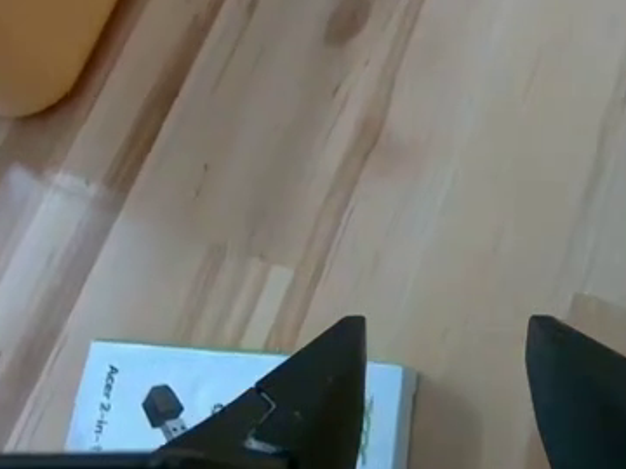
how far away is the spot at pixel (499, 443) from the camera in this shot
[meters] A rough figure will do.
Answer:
roughly 0.16 m
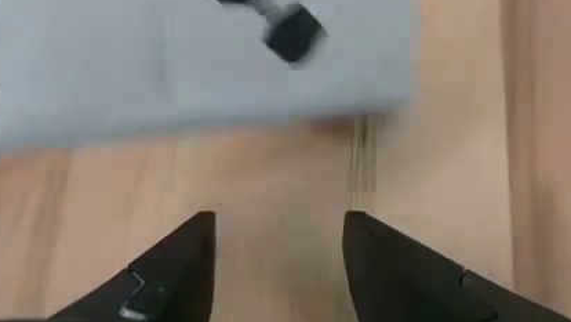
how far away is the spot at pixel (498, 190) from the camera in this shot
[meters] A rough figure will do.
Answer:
roughly 0.14 m
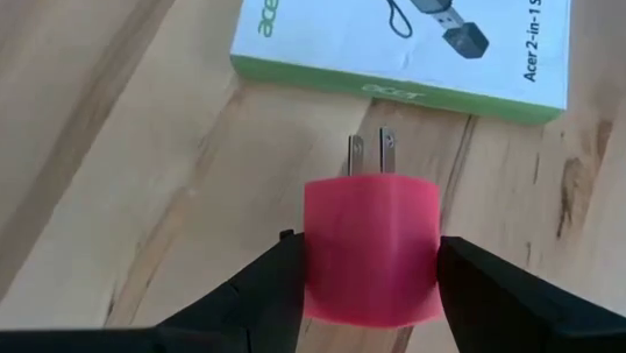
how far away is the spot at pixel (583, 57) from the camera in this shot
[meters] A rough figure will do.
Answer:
roughly 0.14 m
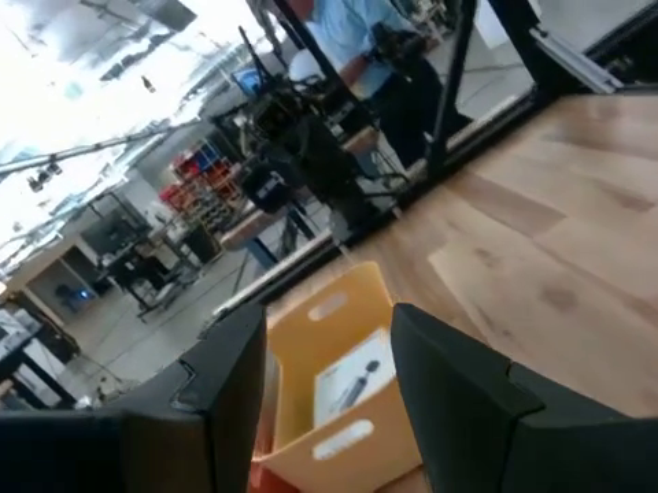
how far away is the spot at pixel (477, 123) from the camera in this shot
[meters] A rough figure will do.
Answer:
roughly 0.80 m
